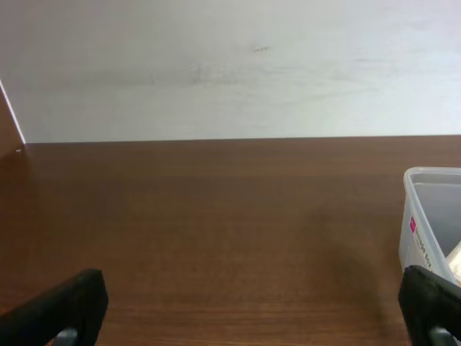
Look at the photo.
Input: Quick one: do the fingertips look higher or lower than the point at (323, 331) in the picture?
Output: higher
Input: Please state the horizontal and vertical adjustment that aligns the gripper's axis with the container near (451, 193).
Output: right 7.4 in, then down 3.0 in
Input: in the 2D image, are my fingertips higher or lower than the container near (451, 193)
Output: lower
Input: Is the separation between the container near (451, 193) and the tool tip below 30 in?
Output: yes
